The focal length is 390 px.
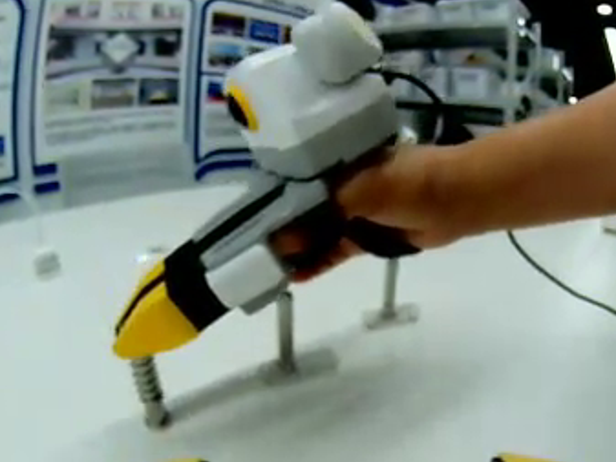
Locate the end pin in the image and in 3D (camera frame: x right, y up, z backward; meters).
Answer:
[150,406], at (-0.093, -0.097, -0.194)

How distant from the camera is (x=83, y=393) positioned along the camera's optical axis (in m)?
0.220

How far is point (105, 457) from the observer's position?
0.168 metres

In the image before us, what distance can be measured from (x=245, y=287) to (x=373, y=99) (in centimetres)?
10.4

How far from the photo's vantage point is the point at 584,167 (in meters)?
0.157

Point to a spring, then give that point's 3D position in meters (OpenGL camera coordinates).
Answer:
(139, 371), at (-0.093, -0.073, -0.188)

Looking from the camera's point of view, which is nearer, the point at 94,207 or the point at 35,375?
the point at 35,375

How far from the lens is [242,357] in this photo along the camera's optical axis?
0.278 metres

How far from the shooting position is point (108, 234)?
0.638 metres

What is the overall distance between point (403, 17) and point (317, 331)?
298.3 centimetres

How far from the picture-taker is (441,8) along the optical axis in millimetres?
2380

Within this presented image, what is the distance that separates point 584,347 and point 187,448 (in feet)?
1.109

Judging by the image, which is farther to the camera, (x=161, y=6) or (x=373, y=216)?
(x=161, y=6)

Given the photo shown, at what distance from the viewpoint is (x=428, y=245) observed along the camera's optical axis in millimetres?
222

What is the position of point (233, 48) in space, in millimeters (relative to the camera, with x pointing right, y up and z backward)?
(-507, 1211, -2333)

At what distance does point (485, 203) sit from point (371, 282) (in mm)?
256

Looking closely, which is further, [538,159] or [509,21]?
[509,21]

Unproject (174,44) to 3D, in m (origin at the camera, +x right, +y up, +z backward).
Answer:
(-0.816, 1.142, -2.067)

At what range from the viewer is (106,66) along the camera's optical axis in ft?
6.012
